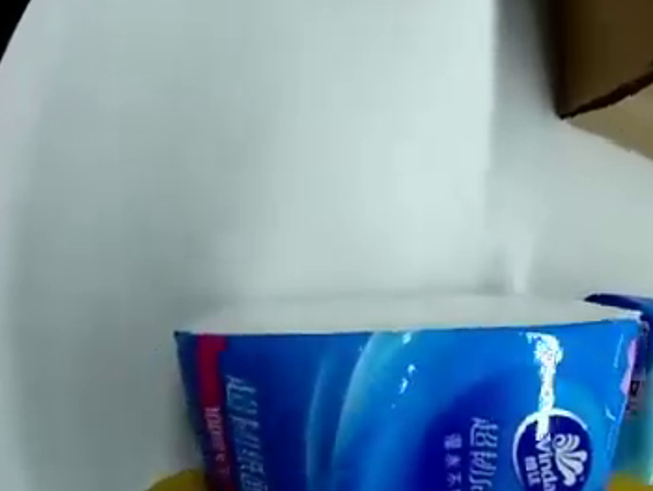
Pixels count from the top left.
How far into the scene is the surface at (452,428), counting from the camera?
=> 5.7 centimeters from the camera.
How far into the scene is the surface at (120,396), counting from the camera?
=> 11.8 centimeters from the camera.
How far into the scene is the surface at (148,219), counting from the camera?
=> 12.2 centimeters from the camera.
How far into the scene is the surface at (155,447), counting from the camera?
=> 11.8 centimeters from the camera.
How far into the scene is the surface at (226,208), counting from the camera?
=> 12.3 centimeters from the camera.
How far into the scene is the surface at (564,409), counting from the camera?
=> 5.5 centimeters from the camera.
